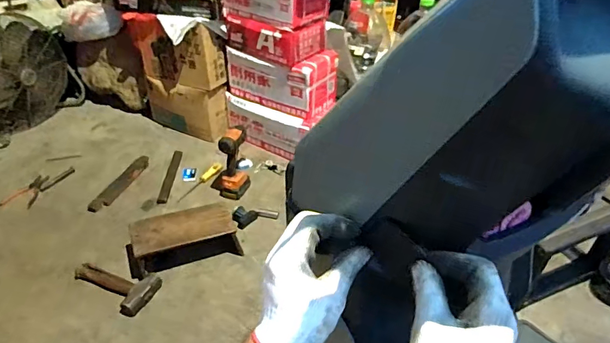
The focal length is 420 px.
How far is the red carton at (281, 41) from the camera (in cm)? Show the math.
Opposite edges: (227, 40), (325, 42)
Physical size: about 36.4 cm
Size in pixels = sqrt((325 - 227)^2 + (42 - 40)^2) = 98 px
Depth = focal length * physical size / size in pixels = 420 * 36.4 / 98 = 156.0 cm
